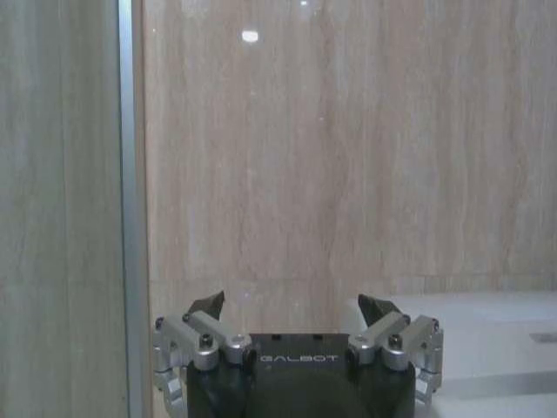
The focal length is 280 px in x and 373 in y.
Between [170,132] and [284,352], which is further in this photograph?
[170,132]

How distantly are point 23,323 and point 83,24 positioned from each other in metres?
0.423

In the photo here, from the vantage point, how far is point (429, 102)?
1.874 feet

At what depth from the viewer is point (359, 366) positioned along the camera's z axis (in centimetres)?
11.8

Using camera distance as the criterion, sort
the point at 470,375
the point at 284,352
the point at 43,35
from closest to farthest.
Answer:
1. the point at 284,352
2. the point at 470,375
3. the point at 43,35

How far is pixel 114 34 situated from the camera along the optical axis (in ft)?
1.588

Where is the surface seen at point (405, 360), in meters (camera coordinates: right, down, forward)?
(0.051, 0.044, 0.116)

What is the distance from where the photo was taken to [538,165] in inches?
22.95

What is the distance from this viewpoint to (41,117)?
500 mm

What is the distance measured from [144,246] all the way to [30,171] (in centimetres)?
22.6

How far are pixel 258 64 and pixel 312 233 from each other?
26.3 centimetres

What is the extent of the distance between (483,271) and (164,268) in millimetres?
630

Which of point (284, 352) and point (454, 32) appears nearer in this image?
point (284, 352)

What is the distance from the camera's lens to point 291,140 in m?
0.543

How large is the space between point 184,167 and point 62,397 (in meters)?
0.406

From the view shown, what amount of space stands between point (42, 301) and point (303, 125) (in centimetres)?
54.6

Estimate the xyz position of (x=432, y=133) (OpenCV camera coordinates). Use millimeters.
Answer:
(307, -127, 571)

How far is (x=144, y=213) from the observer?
20.08 inches

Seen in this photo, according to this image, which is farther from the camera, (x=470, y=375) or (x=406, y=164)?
(x=406, y=164)

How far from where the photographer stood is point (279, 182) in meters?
0.538

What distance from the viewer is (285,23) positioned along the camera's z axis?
546mm

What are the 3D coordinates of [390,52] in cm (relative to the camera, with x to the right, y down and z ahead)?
(22.1, -24.9, 56.6)

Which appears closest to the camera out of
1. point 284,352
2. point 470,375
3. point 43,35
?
point 284,352
